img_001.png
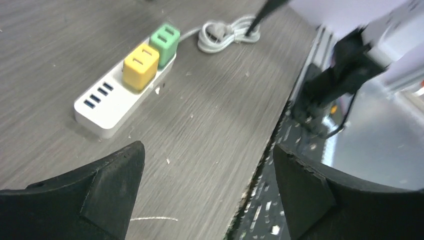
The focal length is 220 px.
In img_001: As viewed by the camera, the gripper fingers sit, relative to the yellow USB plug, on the right.
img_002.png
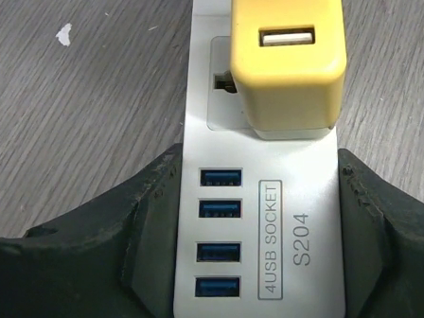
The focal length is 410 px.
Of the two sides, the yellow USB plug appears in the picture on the right.
